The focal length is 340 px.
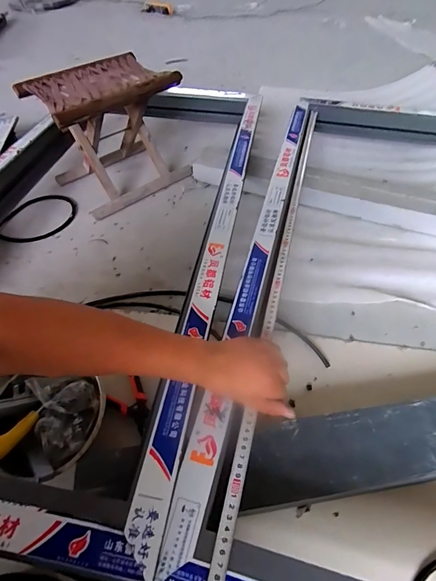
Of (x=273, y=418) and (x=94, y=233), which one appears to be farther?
(x=94, y=233)

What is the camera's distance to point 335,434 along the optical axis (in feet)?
1.560

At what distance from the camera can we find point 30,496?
0.356 m

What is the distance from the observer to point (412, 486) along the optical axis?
484 millimetres

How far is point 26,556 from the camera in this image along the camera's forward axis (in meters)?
0.324

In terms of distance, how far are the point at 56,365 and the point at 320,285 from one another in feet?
1.859

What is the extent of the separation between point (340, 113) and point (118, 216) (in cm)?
70.4

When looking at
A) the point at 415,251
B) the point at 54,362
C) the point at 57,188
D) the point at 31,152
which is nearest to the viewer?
the point at 54,362

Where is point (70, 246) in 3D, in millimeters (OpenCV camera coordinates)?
(-361, -106, 833)

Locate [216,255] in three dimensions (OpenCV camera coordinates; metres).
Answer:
(-0.003, -0.061, 0.596)

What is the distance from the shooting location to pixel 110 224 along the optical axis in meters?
0.876

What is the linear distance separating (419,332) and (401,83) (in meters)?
1.052

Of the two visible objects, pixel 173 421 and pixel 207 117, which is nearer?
pixel 173 421

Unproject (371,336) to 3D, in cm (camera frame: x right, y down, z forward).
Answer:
(29.6, 8.8, 65.2)

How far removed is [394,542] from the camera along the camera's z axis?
0.443m

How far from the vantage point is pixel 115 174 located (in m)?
1.054

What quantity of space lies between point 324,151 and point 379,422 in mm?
873

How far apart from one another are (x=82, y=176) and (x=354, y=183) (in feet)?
2.504

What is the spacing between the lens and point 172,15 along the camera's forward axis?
7.136 ft

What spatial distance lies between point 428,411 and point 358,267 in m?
0.350

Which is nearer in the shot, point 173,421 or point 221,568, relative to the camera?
point 221,568

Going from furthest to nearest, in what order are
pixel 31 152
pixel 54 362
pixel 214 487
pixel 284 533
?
pixel 31 152 > pixel 284 533 > pixel 214 487 > pixel 54 362

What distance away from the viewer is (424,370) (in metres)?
0.603
